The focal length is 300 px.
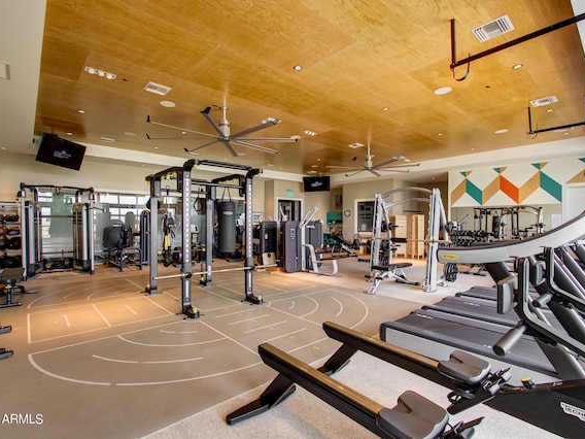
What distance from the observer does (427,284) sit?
5.71 metres

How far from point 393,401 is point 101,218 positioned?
32.6ft

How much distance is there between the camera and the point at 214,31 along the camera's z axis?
329 cm

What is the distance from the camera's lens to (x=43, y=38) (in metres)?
3.42

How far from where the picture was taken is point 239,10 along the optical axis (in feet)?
9.68

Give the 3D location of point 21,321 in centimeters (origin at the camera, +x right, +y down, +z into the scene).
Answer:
(-358, 134, 410)

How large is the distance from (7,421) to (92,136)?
7047mm

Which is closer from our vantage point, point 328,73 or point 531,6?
point 531,6

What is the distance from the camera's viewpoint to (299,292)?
18.6 feet

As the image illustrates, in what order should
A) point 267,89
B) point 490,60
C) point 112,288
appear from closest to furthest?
point 490,60 → point 267,89 → point 112,288

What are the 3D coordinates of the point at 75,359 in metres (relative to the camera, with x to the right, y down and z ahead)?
(-2.07, 1.34, 2.96)

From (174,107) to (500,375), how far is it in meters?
5.94

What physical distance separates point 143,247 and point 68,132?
336 cm

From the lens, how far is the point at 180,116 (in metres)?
6.15

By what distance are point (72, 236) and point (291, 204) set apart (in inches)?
333

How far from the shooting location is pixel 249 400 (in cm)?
225

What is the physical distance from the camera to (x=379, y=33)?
330cm

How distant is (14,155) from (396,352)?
34.2 ft

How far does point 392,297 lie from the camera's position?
529 cm

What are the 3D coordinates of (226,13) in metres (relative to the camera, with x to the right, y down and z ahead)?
(-0.65, -2.02, 3.01)

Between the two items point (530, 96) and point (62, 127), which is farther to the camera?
point (62, 127)

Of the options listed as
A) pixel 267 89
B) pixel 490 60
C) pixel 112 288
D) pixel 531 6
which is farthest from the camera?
pixel 112 288
